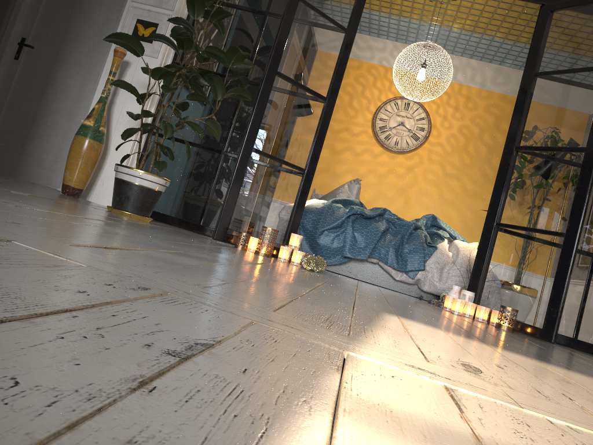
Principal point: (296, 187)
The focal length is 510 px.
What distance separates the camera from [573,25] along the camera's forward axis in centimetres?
352

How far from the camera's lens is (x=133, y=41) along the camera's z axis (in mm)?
3130

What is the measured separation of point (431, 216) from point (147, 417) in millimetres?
4443

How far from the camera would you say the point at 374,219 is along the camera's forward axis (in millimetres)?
4300

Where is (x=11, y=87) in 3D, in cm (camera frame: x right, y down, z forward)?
(-246, -87, 443)

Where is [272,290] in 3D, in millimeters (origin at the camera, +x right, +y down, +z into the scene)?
(-67, 284, 1422)

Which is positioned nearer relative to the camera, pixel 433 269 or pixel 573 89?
pixel 573 89

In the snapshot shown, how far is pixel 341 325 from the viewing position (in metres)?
1.14

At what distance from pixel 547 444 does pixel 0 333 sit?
61cm

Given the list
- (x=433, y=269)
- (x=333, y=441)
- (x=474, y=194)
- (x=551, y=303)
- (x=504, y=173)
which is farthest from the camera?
(x=474, y=194)

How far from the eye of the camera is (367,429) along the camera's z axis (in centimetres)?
47

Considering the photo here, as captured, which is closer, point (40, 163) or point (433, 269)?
point (433, 269)

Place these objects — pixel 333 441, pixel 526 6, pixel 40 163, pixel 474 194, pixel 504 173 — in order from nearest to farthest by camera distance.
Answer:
pixel 333 441 < pixel 504 173 < pixel 40 163 < pixel 526 6 < pixel 474 194

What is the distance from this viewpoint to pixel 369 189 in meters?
6.37

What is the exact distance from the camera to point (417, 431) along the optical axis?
515mm

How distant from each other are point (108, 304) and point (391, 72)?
6270 millimetres

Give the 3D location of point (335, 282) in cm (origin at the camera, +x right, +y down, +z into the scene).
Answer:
(21, 52, 280)

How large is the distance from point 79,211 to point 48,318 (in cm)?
195

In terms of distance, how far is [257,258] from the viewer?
2803mm

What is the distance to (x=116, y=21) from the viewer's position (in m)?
4.39

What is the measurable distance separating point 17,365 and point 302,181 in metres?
3.36

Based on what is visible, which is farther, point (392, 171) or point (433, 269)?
point (392, 171)

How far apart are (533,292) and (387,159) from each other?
3373 mm
